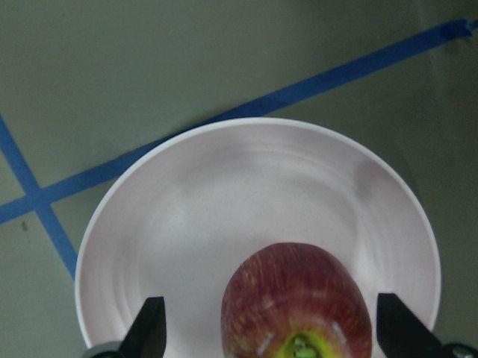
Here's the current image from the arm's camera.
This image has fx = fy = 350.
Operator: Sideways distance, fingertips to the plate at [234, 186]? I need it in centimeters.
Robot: 1.6 centimeters to the left or so.
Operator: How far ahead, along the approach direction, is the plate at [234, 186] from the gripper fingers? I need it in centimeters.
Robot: That'd be 4.1 centimeters.
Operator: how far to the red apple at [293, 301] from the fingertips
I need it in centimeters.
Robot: Distance is 2.0 centimeters.
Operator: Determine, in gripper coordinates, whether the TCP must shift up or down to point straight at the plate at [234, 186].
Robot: It's up in the gripper's frame.
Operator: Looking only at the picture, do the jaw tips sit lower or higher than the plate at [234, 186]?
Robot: In the picture, the jaw tips appear lower than the plate at [234, 186].
